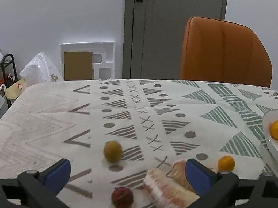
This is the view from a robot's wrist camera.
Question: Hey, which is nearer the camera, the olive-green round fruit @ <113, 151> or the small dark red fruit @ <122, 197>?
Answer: the small dark red fruit

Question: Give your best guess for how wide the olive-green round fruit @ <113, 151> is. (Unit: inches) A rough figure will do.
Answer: 1 in

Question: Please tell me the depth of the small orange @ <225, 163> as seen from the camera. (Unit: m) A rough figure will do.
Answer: 0.24 m

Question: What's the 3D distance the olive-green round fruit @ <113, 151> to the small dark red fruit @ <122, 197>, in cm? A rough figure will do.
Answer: 7 cm

